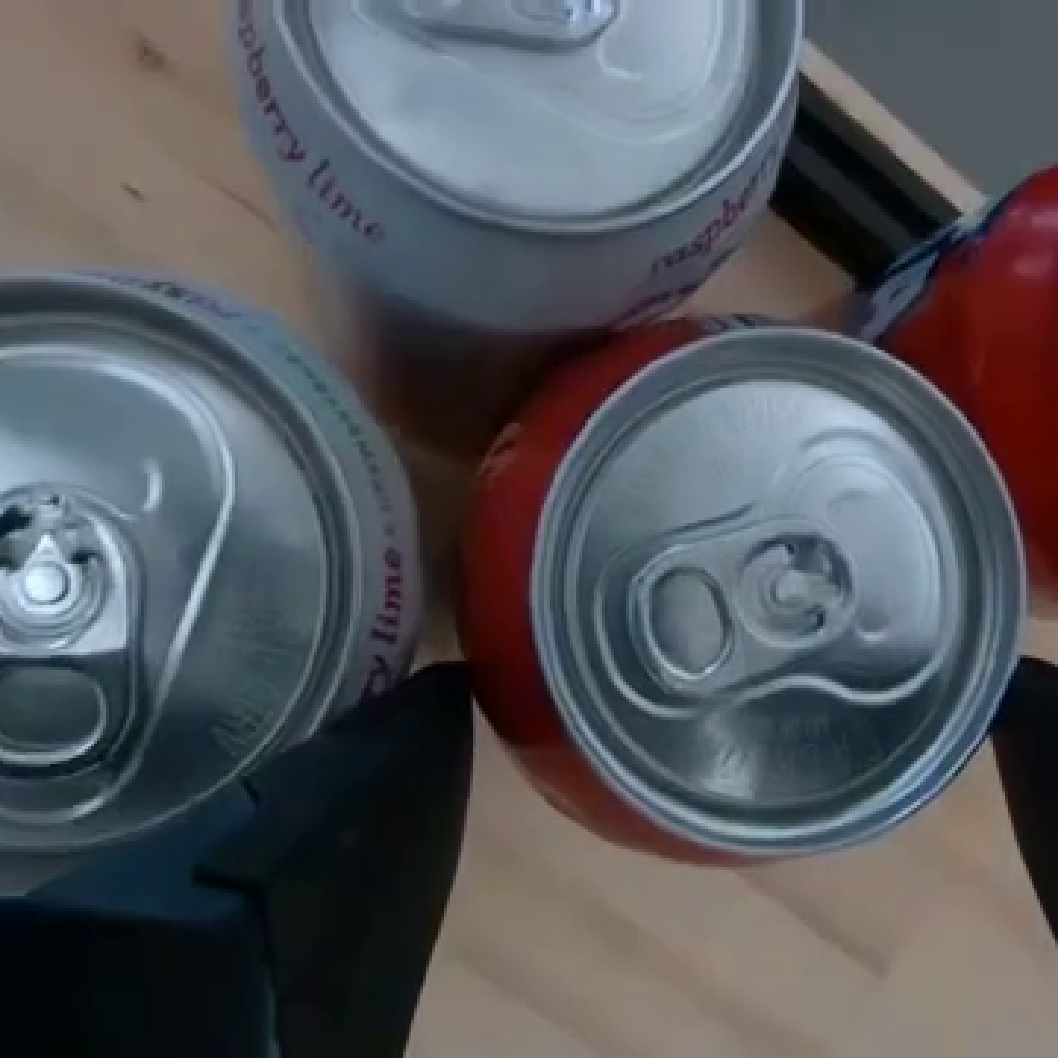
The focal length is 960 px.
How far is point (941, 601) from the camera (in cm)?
9.5
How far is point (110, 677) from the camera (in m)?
0.08
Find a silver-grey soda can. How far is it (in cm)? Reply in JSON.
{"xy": [518, 148], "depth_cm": 9.3}
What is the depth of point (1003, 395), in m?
0.12
